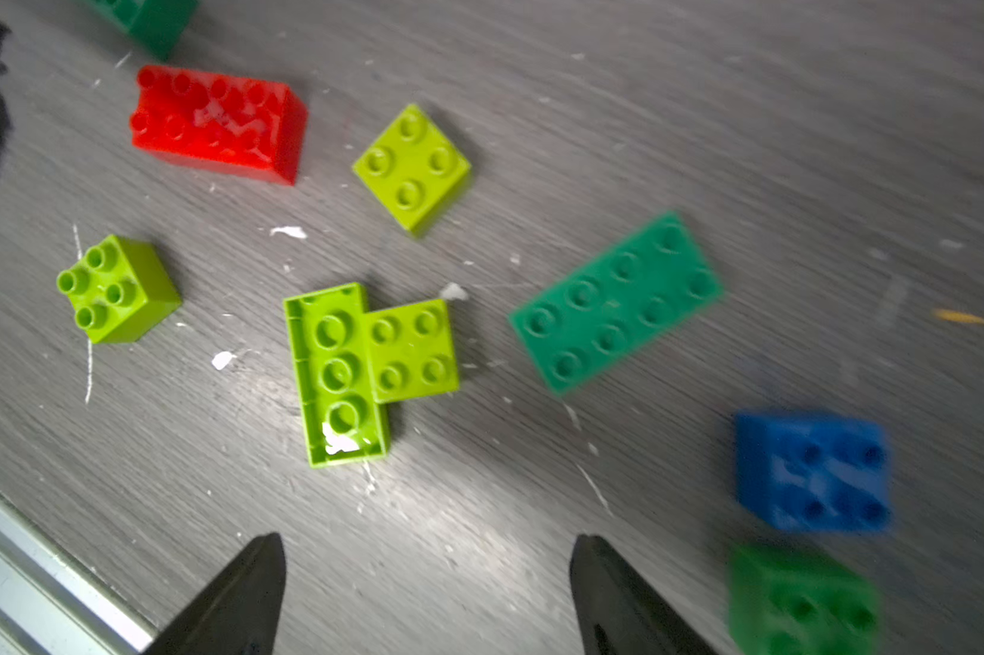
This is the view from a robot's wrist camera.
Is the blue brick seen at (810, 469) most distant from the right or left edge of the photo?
left
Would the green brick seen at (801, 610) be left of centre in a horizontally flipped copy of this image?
yes
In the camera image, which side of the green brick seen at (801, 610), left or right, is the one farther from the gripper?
right
